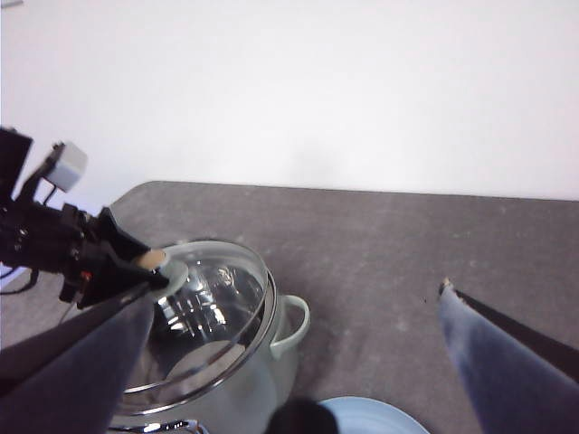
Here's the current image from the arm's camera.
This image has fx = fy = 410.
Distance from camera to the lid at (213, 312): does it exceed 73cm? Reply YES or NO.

NO.

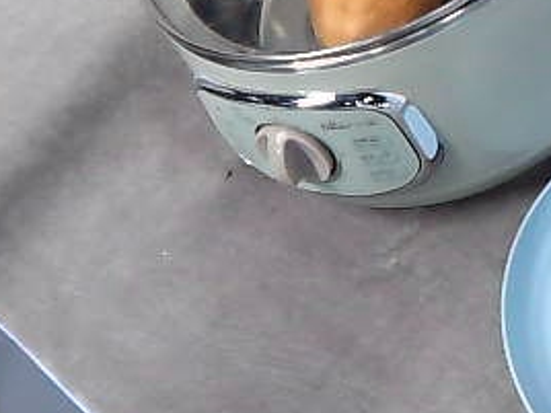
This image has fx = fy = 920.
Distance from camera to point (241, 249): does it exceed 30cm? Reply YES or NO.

YES.

